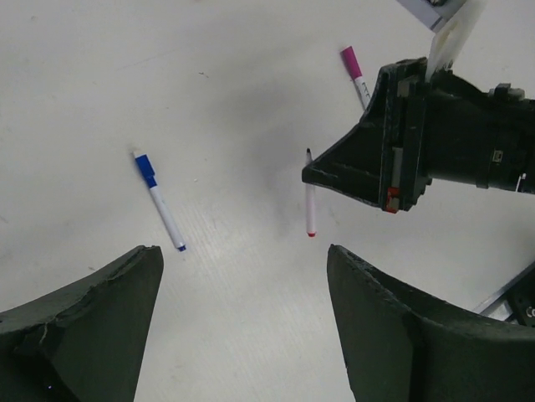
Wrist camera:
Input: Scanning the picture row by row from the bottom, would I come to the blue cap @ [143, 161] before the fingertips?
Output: no
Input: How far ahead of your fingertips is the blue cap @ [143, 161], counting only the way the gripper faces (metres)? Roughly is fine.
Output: roughly 0.18 m
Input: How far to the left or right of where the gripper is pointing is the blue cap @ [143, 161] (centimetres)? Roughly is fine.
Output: left 10 cm
